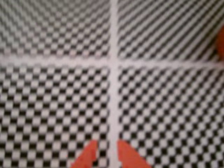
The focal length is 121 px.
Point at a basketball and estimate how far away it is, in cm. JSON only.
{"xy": [220, 45], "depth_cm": 12.6}
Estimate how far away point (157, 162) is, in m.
0.108
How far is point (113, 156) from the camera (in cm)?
10.3
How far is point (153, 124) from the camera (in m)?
0.114
